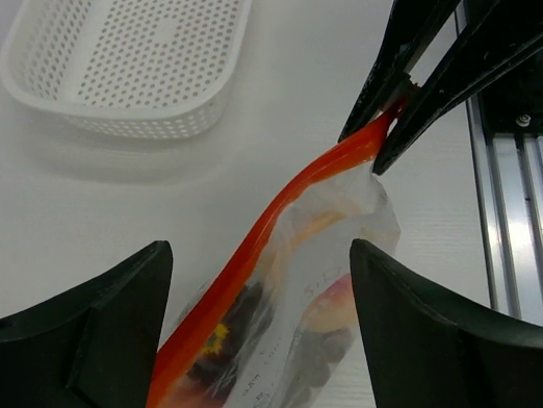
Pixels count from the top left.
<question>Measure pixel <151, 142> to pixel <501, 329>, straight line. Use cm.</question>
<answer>41.7cm.</answer>
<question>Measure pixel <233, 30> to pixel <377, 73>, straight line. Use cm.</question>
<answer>40.3cm.</answer>
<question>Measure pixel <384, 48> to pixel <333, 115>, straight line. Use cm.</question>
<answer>32.3cm.</answer>
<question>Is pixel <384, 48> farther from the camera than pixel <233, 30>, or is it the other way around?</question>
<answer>Pixel <233, 30>.</answer>
